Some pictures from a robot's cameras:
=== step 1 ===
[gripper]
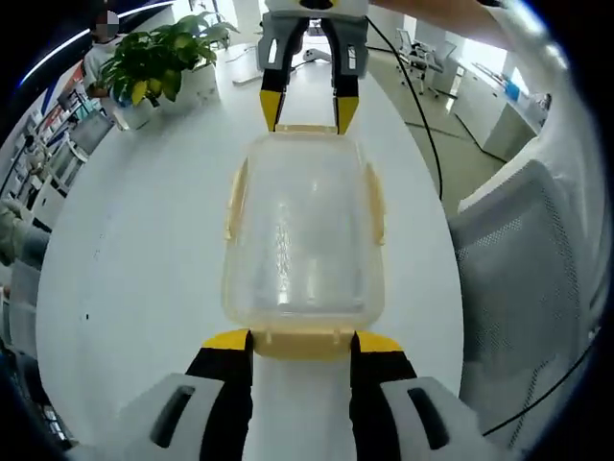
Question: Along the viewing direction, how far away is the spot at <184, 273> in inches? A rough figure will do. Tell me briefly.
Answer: 9 inches, roughly.

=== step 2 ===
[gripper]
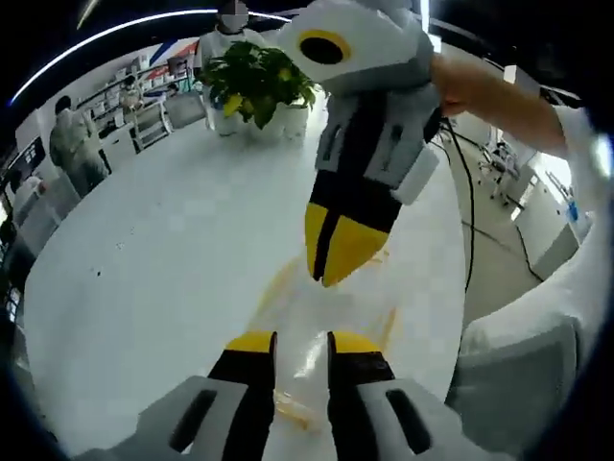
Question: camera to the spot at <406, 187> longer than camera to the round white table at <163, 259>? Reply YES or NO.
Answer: NO

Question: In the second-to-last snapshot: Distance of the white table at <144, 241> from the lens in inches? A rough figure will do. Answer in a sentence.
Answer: The white table at <144, 241> sits about 10 inches away.

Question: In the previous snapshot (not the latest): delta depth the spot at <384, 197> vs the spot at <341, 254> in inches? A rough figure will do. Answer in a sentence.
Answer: It's 3 inches deeper.

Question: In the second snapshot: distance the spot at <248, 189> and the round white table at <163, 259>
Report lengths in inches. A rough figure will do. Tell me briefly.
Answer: Looks like 9 inches.

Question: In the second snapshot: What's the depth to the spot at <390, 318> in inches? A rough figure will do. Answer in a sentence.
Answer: That's 9 inches.

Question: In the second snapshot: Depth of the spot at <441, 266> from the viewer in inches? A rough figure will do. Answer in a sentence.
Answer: The depth is 11 inches.

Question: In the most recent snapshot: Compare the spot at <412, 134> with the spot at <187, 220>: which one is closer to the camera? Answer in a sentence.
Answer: The spot at <412, 134> is nearer.

